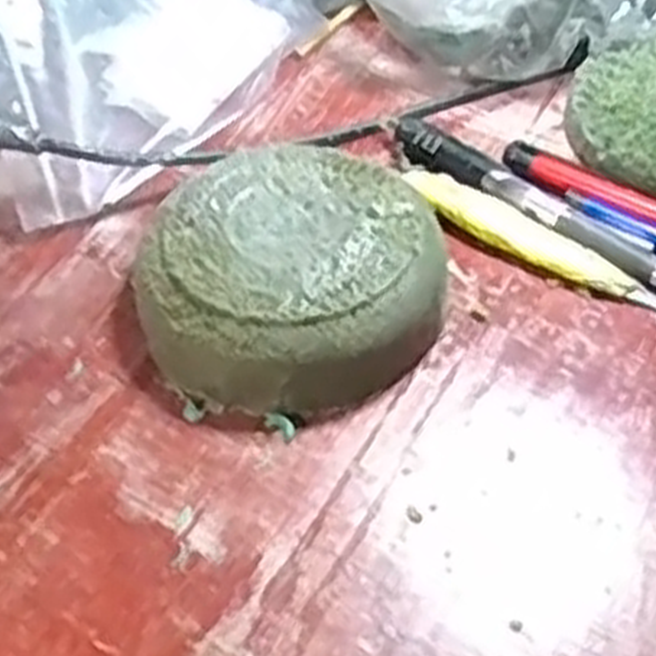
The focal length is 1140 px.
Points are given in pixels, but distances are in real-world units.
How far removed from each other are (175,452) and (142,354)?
4.3cm

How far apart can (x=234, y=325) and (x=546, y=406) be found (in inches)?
4.17

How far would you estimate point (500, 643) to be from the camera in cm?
32.3

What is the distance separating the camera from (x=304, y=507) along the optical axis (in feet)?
1.171

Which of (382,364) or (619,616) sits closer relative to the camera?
(619,616)

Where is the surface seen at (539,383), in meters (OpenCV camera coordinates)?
(0.072, 0.019, 0.384)

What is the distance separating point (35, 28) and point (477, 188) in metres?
0.183

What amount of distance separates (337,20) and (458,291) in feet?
0.600

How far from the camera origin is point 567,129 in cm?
47.2

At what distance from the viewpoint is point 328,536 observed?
0.351m

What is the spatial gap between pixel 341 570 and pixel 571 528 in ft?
0.233

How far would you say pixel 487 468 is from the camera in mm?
363

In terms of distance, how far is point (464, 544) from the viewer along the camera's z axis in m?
0.345

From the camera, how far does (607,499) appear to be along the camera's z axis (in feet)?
1.152

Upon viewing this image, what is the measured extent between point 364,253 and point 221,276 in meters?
0.048

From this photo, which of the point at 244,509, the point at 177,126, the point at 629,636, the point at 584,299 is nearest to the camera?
the point at 629,636

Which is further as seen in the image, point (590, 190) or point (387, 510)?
point (590, 190)

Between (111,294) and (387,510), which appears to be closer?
(387,510)

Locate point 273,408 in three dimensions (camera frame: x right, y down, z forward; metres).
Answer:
(-0.018, 0.026, 0.378)

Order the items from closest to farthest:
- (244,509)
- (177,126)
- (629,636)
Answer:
(629,636) < (244,509) < (177,126)

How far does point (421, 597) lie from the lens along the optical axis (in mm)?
335

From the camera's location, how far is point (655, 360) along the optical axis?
392 mm

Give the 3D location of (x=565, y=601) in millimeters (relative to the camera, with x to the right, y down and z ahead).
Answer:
(69, 79, 331)
